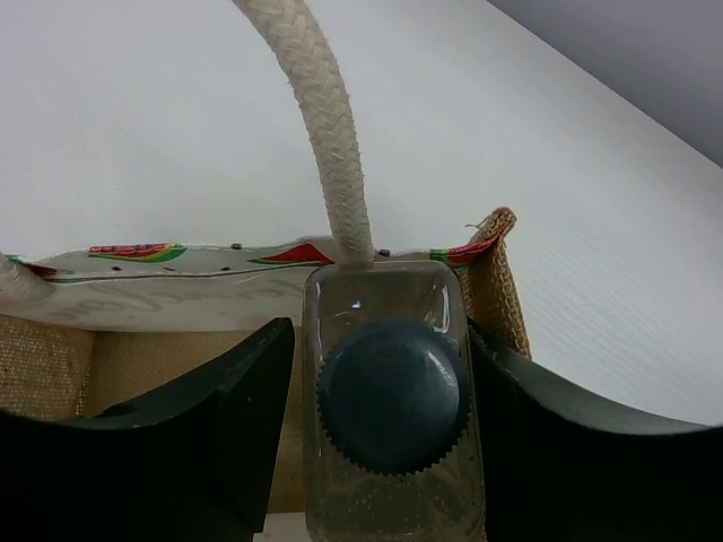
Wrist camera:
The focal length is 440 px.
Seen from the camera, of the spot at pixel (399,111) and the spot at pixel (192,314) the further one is the spot at pixel (399,111).
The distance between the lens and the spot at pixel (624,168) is 12.7 in.
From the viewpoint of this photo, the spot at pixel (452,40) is 13.9 in away.
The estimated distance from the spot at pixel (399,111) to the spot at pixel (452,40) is 3.2 in.
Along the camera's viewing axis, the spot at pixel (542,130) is 13.0 in out.
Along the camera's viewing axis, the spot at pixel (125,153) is 12.3 in out.
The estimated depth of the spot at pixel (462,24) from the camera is 14.1 in.
